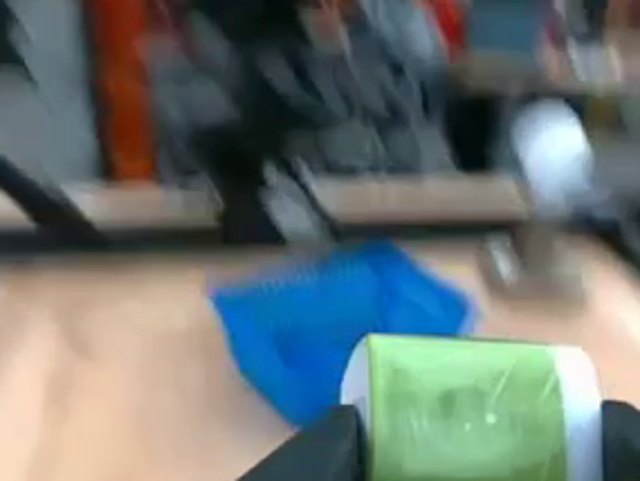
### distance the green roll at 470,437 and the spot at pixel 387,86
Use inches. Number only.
18.5

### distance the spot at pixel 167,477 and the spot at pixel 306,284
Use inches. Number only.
6.8

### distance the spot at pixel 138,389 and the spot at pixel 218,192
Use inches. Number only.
9.2

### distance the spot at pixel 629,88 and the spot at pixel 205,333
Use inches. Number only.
76.5

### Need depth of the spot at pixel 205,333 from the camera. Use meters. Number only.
0.563

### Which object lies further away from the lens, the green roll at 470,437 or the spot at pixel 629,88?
spot at pixel 629,88

